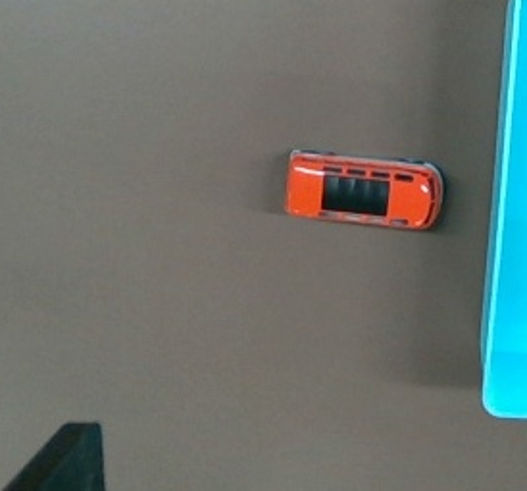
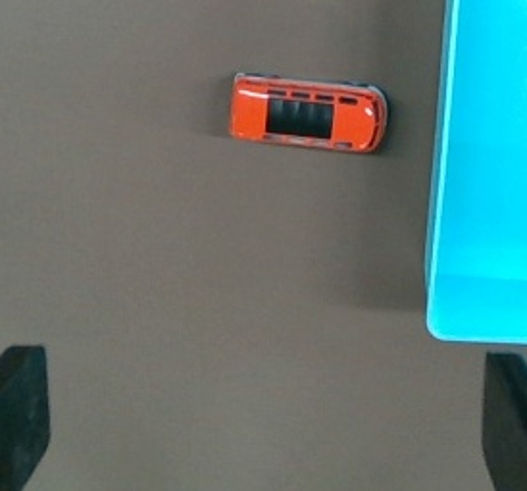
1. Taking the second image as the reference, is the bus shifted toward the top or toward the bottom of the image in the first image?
toward the bottom
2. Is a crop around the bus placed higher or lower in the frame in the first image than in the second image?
lower
